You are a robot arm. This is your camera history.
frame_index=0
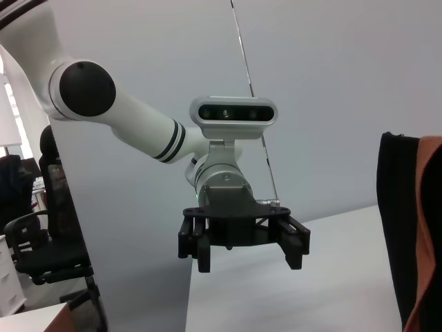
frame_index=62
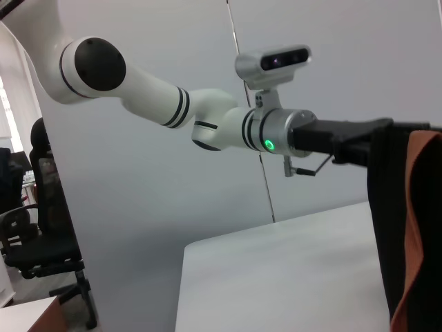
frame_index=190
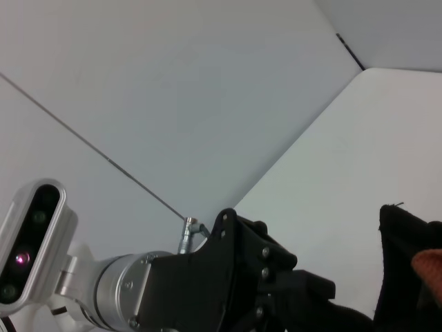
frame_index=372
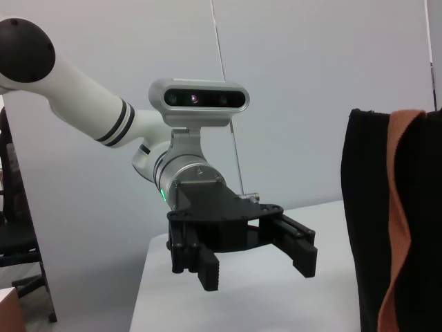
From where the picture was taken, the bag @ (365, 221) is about 29 cm away.
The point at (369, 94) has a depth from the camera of 81 cm.
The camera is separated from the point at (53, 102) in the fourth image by 46 cm.
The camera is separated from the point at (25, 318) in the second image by 127 cm.
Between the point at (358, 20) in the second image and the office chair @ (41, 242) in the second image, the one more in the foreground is the point at (358, 20) in the second image.
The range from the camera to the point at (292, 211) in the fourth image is 84 cm.
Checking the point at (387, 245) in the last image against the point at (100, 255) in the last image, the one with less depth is the point at (387, 245) in the last image.
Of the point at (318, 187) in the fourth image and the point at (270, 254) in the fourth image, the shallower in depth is the point at (270, 254) in the fourth image.
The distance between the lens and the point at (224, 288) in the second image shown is 63 cm.
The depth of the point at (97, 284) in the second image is 91 cm.
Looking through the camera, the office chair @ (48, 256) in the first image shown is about 261 cm away.
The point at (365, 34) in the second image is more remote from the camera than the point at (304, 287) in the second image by 23 cm.
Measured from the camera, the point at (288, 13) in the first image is 79 cm away.
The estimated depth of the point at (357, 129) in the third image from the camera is 65 cm.
